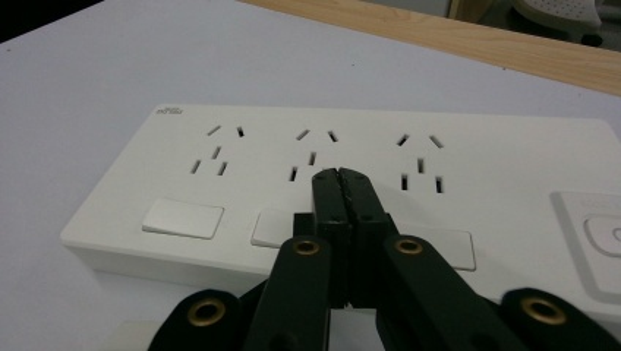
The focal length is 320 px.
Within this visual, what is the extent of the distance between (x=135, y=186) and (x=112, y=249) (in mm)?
29

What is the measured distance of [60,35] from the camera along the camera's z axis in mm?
310

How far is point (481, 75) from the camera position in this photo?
20.0 cm

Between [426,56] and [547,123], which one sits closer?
[547,123]

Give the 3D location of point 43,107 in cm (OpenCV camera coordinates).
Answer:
(-19.4, -4.9, 22.9)

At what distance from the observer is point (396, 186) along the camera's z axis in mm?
120

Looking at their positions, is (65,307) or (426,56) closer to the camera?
(65,307)

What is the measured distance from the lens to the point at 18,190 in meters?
0.175

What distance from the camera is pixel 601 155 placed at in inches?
4.71

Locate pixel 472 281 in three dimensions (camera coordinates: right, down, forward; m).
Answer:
(0.048, 0.032, 0.094)

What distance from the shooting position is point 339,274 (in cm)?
7.7

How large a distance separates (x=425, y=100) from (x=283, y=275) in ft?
0.529

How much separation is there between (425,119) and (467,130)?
18 millimetres

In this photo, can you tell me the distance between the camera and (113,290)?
131 mm

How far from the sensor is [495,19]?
146.0cm

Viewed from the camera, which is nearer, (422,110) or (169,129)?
(169,129)

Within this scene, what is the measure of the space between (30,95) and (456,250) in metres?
0.308

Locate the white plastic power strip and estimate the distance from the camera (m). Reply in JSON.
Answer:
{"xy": [374, 158], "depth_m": 0.130}
